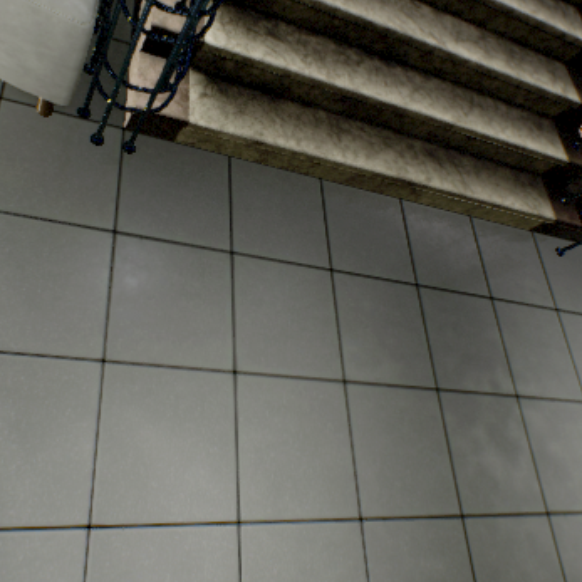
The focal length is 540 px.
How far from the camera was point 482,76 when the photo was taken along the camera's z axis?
9.58ft

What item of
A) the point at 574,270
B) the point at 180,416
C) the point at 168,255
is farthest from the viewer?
the point at 574,270

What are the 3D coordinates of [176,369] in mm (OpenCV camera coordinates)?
(-423, 278, 1956)

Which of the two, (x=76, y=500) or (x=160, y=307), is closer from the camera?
(x=76, y=500)

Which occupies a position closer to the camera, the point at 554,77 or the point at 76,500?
the point at 76,500

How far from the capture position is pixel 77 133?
2054mm

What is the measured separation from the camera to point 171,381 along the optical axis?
193 cm

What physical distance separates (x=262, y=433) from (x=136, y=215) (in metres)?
0.96

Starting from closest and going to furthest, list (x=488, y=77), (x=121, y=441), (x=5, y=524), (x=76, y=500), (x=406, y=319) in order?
(x=5, y=524), (x=76, y=500), (x=121, y=441), (x=406, y=319), (x=488, y=77)

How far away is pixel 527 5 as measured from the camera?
2.93 meters

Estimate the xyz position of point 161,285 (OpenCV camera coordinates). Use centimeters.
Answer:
(-50, -3, 203)

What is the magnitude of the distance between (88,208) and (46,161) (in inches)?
9.8

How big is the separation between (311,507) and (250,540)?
265mm

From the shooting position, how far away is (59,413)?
5.58 feet

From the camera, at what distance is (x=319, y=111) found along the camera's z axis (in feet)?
8.46

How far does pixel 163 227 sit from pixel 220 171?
1.39 ft

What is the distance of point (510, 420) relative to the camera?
108 inches

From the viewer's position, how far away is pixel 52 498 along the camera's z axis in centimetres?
162

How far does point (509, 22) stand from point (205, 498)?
2.83 m

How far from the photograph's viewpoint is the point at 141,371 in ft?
6.19

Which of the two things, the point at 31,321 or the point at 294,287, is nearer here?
the point at 31,321

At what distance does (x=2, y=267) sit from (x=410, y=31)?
215 centimetres

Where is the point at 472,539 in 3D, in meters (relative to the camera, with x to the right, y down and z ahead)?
(0.70, 0.97, 2.38)
